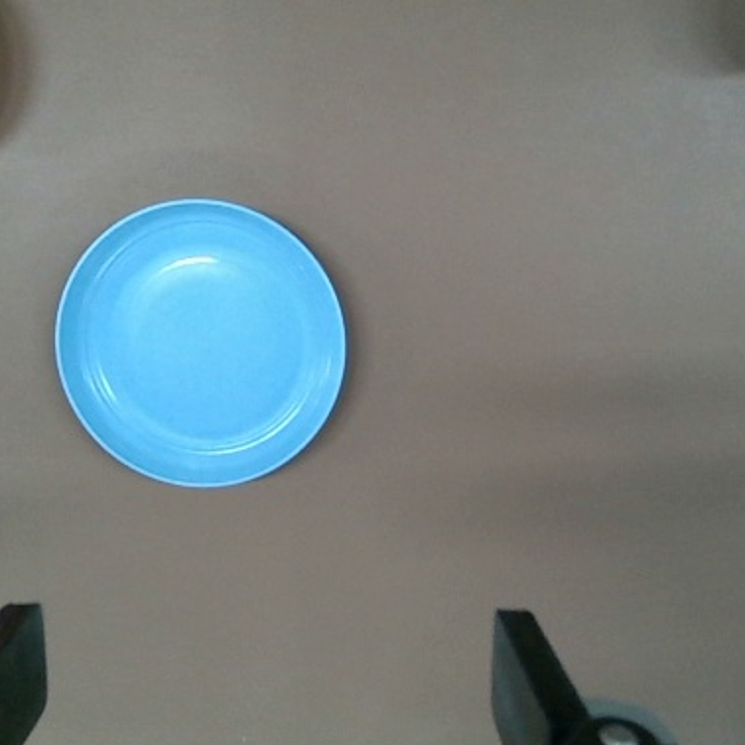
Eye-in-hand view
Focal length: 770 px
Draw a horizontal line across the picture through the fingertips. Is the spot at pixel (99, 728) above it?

No.

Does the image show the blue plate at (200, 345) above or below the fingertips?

Above.

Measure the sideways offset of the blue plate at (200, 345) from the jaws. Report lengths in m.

0.074m left.

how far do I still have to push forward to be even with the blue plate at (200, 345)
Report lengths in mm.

378mm.

